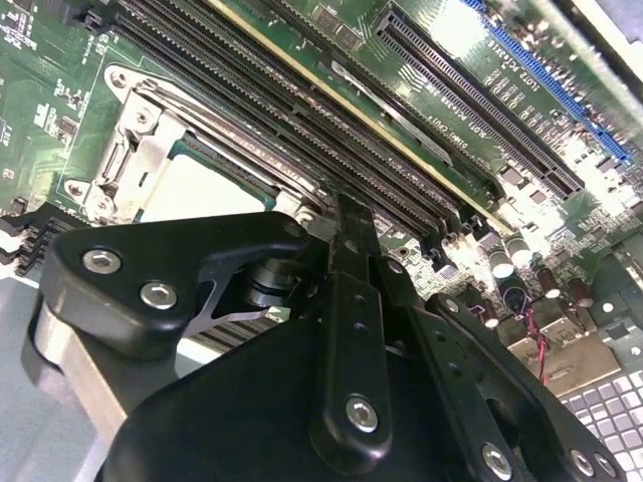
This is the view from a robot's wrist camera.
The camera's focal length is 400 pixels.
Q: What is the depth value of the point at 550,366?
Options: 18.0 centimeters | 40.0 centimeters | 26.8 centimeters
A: 18.0 centimeters
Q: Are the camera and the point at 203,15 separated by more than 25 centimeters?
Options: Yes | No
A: No
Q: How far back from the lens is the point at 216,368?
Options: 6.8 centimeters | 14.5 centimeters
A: 6.8 centimeters
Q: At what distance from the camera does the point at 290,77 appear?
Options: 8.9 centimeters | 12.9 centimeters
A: 12.9 centimeters
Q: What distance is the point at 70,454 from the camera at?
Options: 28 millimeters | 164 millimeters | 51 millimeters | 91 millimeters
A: 164 millimeters
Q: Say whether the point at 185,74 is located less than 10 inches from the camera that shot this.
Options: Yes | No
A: Yes
